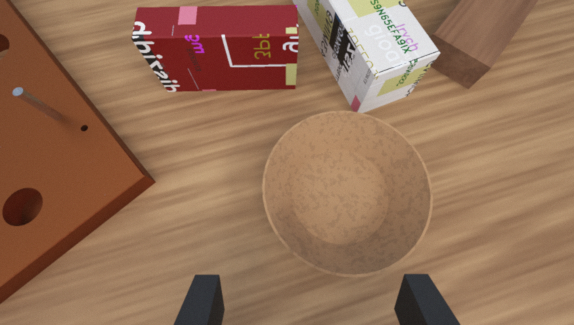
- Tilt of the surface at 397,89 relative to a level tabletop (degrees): 90 degrees
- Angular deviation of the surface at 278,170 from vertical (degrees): 36 degrees
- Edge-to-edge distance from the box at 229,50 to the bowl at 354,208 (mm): 34 mm
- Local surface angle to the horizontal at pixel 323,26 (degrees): 90 degrees
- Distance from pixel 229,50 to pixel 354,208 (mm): 111 mm
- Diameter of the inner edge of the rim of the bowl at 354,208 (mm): 83 mm
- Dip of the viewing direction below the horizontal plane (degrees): 71 degrees
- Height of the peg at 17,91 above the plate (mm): 27 mm
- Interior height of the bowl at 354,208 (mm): 20 mm
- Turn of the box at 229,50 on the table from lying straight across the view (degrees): 2 degrees
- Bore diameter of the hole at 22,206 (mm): 20 mm
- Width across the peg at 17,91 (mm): 5 mm
